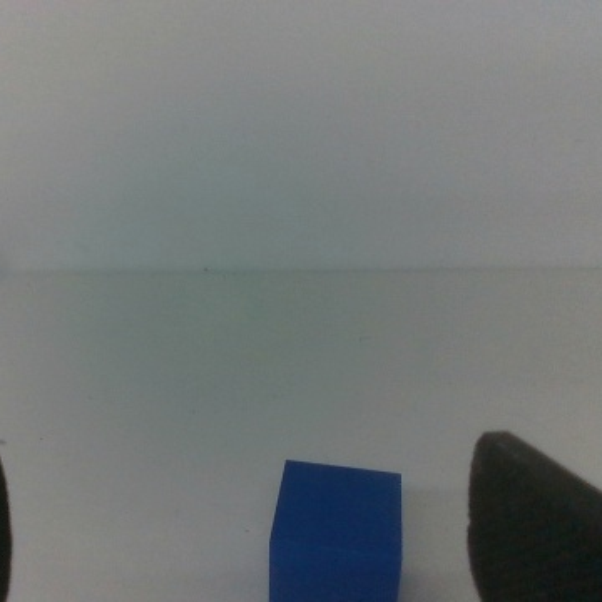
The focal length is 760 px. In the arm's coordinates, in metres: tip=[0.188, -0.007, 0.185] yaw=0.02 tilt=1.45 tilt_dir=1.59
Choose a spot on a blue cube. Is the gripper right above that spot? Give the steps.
Blue cube: pixel (338, 534)
Spot straight below the gripper: below the image
Error right in the image ≈ 0.046 m
Error up in the image ≈ 0.125 m
Image right, in the arm's axes = (cos(yaw), sin(yaw)) = (cos(0.02), sin(0.02)) = (1.000, 0.020)
Image up, in the arm's axes = (-sin(yaw), cos(yaw)) = (-0.020, 1.000)
Move = error right × image right + error up × image up = 0.046 × (1.000, 0.020) + 0.125 × (-0.020, 1.000) = (0.043, 0.126) m
Goal = tip + move = (0.188, -0.007) + (0.043, 0.126) = (0.231, 0.119) m
Distance to move = √(0.043² + 0.126²) = 0.133 m
Lined up (within 0.02 m)? 0.133 ≥ 0.02, so no
